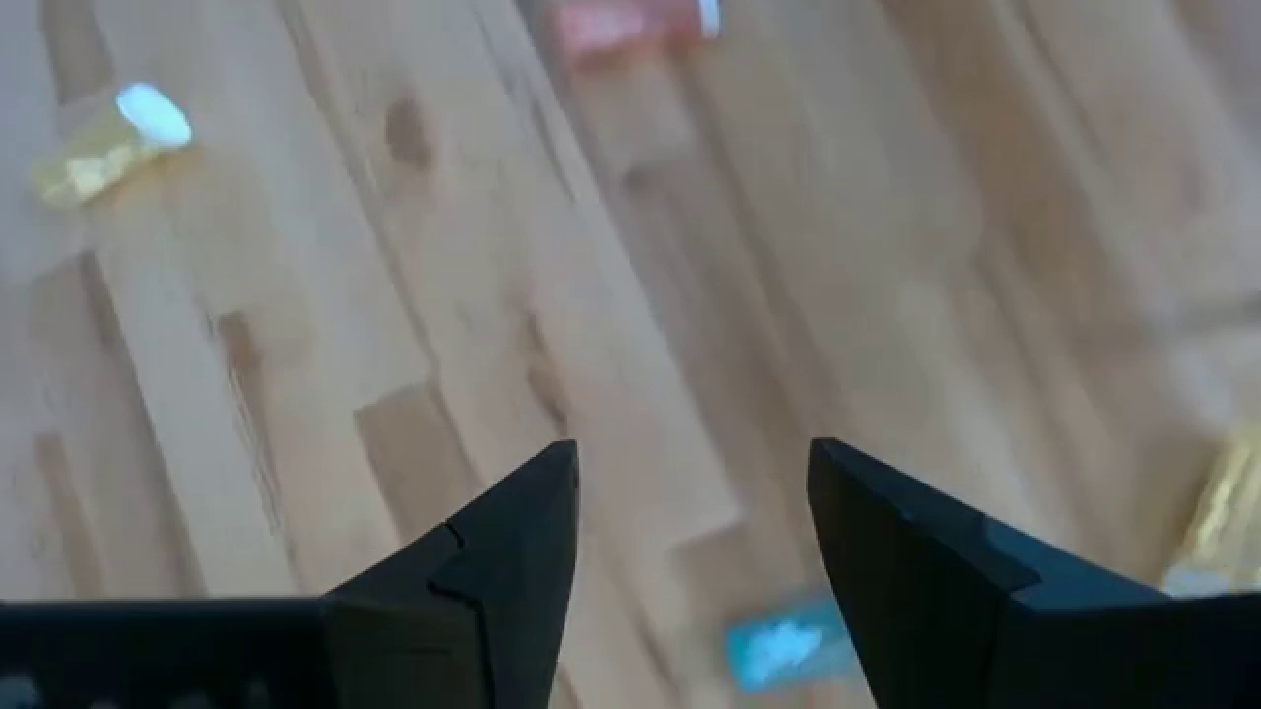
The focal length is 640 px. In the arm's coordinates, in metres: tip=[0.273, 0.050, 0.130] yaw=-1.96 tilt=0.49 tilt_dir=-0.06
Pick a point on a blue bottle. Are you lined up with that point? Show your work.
Blue bottle: pixel (787, 644)
Spot straight below the gripper: (731, 440)
Gap right in the image ≈ 0.021 m
Gap up in the image ≈ -0.074 m
Image right, in the arm's axes = (cos(yaw), sin(yaw)) = (cos(-1.96), sin(-1.96)) = (-0.379, -0.925)
Image up, in the arm's axes = (-sin(yaw), cos(yaw)) = (0.925, -0.379)
Move = gap right × image right + gap up × image up = 0.021 × (-0.379, -0.925) + (-0.074) × (0.925, -0.379) = (-0.076, 0.009) m
New position = tip + move = (0.273, 0.050) + (-0.076, 0.009) = (0.197, 0.059) m
Distance to move = √((-0.076)² + 0.009²) = 0.077 m
Lined up (within 0.02 m)? 0.077 ≥ 0.02, so no
